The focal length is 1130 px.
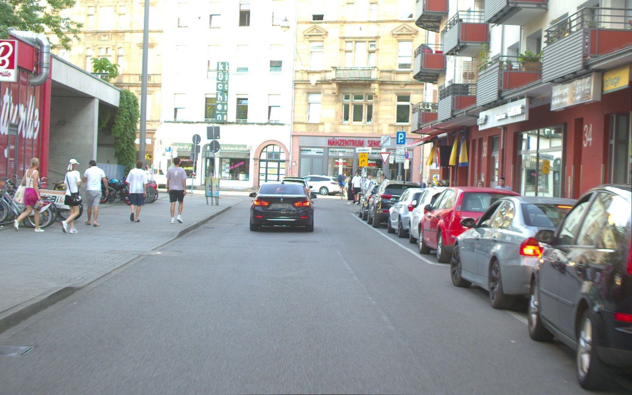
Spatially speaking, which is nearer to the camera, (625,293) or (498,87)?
(625,293)

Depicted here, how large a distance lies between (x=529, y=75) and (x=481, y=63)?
33.0ft

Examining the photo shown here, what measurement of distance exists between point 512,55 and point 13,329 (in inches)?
1270

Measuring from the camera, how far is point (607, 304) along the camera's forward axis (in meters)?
8.12

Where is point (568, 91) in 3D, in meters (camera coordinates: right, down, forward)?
(6.14, -2.45, 27.18)

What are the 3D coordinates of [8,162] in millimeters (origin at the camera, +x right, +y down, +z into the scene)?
(-8290, -849, 30596)

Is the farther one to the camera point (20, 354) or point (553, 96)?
point (553, 96)

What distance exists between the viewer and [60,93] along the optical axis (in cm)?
3637

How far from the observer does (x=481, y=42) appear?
44.0 meters

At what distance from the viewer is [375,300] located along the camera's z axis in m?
14.1

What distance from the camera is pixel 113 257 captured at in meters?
19.7

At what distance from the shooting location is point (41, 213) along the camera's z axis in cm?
2660

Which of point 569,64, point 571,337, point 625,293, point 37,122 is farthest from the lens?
point 37,122

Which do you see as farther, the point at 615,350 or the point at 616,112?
the point at 616,112

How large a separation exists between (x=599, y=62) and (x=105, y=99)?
25.6m

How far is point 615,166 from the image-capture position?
27.6 meters

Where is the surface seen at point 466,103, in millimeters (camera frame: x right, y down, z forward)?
(5956, -3489, 43968)

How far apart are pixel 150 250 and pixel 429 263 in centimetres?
538

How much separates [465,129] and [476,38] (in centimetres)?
774

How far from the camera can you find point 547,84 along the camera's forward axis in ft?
96.5

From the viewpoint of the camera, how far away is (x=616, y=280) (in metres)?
8.10

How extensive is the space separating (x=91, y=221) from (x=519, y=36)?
688 inches

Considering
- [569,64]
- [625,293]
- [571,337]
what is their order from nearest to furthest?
[625,293]
[571,337]
[569,64]
